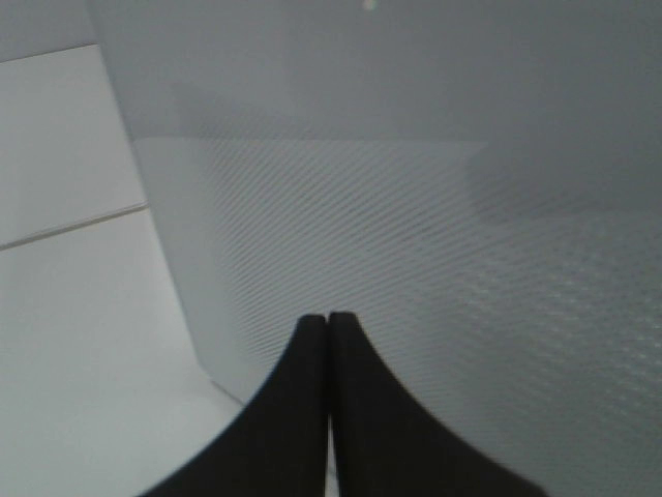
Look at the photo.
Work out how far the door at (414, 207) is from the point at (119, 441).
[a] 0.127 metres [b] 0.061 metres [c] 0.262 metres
c
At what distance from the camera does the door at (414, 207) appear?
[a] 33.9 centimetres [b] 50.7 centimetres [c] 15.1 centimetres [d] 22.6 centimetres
c
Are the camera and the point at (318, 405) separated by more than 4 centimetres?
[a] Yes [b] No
a
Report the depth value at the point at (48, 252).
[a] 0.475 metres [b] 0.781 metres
a
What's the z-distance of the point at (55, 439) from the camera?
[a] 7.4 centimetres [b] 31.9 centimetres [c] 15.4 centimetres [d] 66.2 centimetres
b
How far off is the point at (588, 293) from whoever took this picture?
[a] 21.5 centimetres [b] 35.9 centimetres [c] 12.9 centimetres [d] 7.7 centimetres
c
